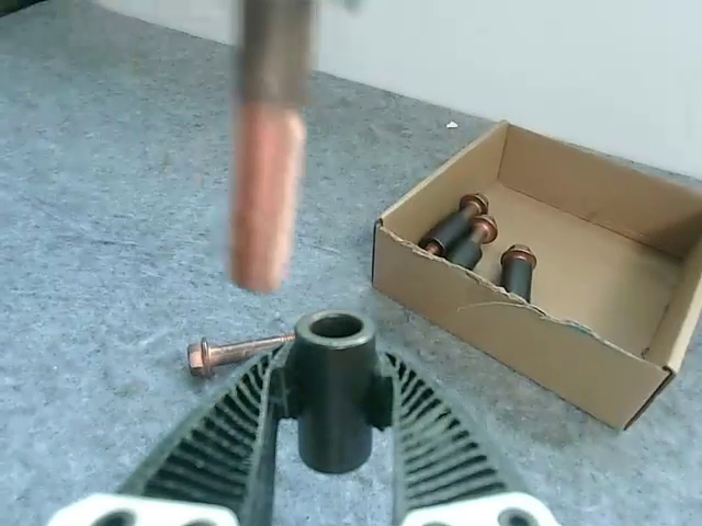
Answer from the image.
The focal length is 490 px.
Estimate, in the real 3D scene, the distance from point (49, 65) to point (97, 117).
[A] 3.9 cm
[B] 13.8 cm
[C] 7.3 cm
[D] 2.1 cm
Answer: B
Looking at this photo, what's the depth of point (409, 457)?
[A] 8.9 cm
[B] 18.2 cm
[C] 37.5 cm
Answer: A
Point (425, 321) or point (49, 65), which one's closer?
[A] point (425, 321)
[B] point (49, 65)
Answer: A
